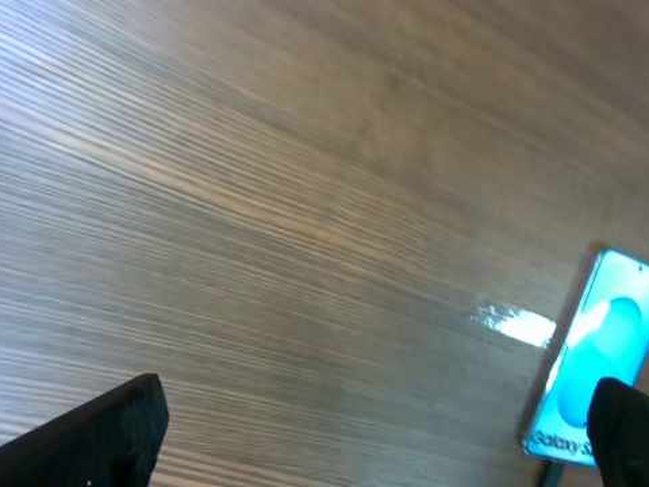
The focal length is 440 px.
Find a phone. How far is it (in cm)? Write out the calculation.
Location: (625, 298)
Opposite edges: (559, 460), (640, 261)
Span in the image = √((640 − 559)² + (460 − 261)²) = 215 px
Physical span ≈ 14.4 cm
Distance = focal length × physical span / span in the image = 440 × 14.4 / 215 = 29.5 cm
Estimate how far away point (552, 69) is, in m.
0.257
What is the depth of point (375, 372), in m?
0.251
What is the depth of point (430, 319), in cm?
25.7
